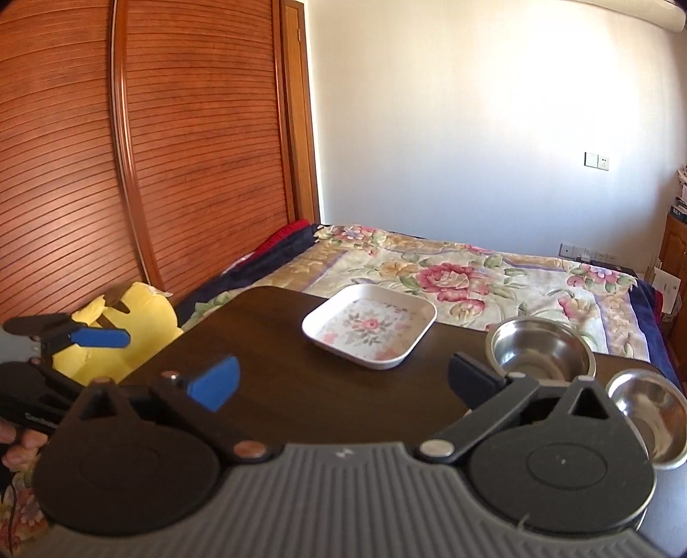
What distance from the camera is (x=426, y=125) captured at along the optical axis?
1.690 m

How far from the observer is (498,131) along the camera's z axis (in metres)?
1.509

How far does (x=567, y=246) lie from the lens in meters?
1.564

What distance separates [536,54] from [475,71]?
1.307ft

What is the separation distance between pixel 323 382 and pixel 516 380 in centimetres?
24.4

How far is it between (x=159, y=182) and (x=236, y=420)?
0.728 metres

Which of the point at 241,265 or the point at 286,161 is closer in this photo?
the point at 241,265

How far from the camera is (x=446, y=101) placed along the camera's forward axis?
1.568m

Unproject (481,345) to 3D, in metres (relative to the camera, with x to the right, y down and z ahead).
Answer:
(0.151, 0.072, 0.328)

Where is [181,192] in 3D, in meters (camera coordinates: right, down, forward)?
(-0.474, -0.257, 0.788)

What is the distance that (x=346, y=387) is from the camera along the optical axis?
0.962 ft

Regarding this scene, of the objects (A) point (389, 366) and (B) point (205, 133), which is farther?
(B) point (205, 133)

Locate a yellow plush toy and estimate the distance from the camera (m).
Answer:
(154, 326), 0.602 m

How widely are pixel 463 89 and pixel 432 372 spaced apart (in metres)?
1.782

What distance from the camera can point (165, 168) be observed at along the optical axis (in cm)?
72.0

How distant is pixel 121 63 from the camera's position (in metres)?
0.484

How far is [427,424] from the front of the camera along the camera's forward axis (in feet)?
0.806
